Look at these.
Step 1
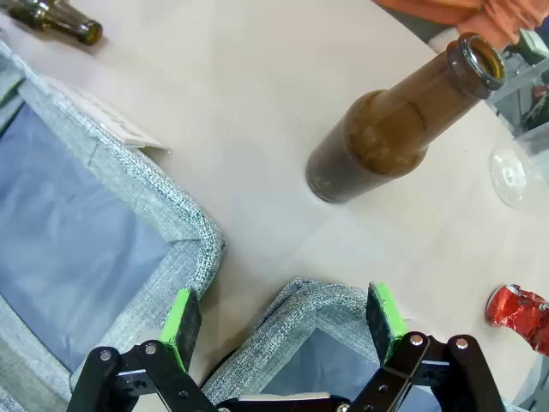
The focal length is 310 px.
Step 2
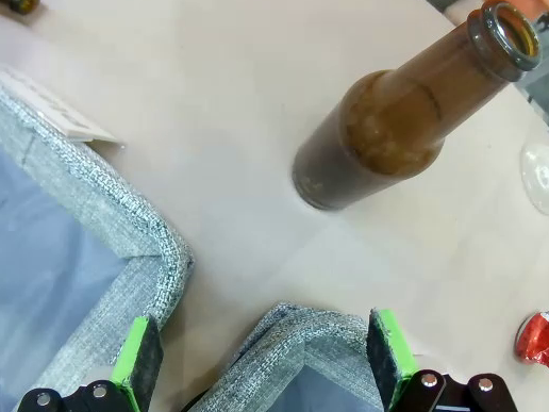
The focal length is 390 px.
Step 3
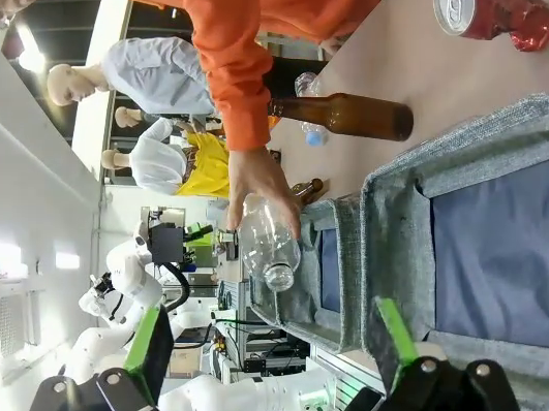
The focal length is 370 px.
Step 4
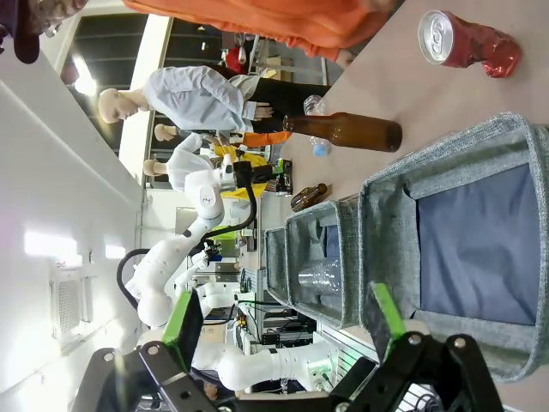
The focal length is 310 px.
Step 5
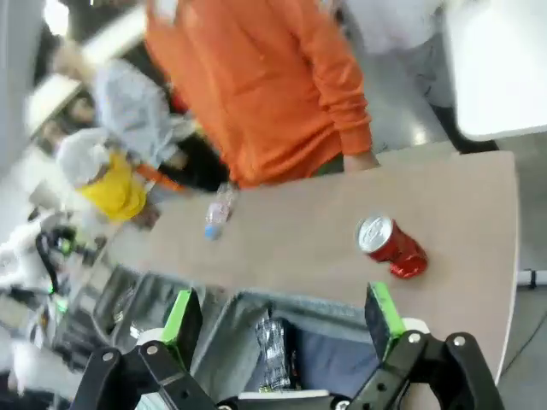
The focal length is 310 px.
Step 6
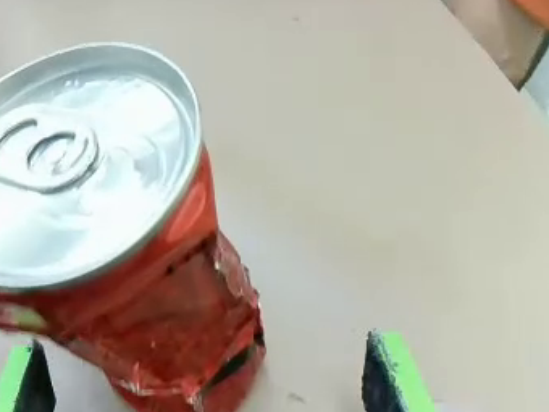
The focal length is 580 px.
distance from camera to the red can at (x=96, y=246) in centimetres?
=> About 8.4 cm from the camera.
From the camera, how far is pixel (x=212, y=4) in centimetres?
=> Looks like 29.0 cm.
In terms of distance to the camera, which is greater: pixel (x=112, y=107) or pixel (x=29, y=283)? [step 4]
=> I think pixel (x=29, y=283).
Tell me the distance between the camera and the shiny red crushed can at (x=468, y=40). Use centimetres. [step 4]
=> The depth is 20.5 cm.
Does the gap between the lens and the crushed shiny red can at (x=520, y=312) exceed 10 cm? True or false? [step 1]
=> True
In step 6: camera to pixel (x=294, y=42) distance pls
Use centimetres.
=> Roughly 28.1 cm from the viewpoint.
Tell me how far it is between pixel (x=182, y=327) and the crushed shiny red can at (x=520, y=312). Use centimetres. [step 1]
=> I get 32.8 cm.
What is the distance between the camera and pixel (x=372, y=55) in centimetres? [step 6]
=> Depth: 28.3 cm.
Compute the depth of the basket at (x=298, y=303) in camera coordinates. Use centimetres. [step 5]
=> Depth: 39.9 cm.
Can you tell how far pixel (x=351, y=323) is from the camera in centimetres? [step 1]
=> About 24.5 cm from the camera.
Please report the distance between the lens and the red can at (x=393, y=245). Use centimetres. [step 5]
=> 33.1 cm from the camera.
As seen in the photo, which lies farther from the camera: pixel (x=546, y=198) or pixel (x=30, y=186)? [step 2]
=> I'd go with pixel (x=546, y=198).
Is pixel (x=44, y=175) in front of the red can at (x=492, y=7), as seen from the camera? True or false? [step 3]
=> False
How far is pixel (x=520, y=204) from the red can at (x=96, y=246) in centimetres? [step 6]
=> They're about 21.0 cm apart.
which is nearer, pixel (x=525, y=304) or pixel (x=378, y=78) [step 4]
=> That would be pixel (x=525, y=304).
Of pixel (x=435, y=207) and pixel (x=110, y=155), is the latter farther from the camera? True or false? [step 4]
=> True
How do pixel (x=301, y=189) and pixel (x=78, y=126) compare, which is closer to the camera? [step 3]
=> Pixel (x=301, y=189) is in front.
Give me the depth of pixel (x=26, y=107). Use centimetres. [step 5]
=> Around 312.4 cm.
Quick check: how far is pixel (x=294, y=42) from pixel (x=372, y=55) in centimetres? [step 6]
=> 3.9 cm or so.
